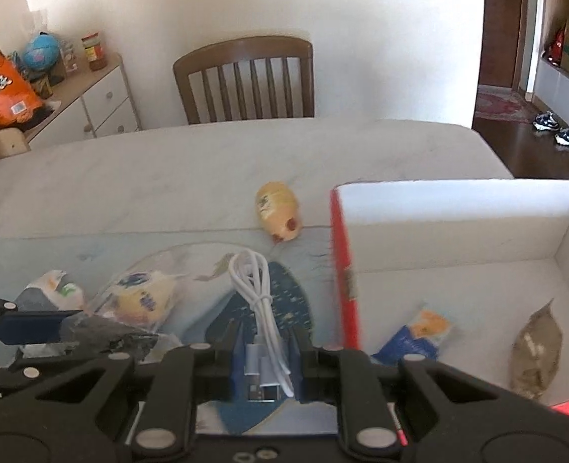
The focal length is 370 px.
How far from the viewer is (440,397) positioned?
0.067 meters

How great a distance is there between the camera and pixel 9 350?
0.337 m

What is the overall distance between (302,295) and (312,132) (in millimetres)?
341

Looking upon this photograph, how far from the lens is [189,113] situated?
47.01 inches

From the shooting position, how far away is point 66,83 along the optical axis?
1.086 metres

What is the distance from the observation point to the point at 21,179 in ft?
2.113

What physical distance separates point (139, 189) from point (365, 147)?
361 millimetres

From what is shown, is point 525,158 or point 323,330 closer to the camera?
point 323,330

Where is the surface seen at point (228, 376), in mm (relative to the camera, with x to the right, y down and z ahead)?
(-15, 39, 94)

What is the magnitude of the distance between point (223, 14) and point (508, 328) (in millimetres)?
1200

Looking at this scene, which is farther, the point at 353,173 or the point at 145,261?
the point at 353,173

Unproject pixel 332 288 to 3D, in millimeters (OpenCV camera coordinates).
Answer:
(49, 58, 377)

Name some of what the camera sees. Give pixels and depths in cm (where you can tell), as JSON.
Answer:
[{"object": "blue-orange packet", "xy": [414, 335], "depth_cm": 30.5}, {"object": "yellow toy", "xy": [276, 209], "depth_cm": 41.1}, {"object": "white packet", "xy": [50, 290], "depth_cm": 36.1}, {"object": "brown packet", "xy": [535, 350], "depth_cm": 23.6}, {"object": "coiled white USB cable", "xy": [256, 297]}, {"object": "yellow snack", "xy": [140, 302], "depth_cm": 32.9}]

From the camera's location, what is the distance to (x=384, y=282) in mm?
371

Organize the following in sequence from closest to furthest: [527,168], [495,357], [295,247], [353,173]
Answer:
[495,357], [295,247], [353,173], [527,168]

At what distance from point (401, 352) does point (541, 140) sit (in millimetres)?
2484

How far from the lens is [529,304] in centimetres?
32.8

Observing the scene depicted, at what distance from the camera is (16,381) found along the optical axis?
0.111m
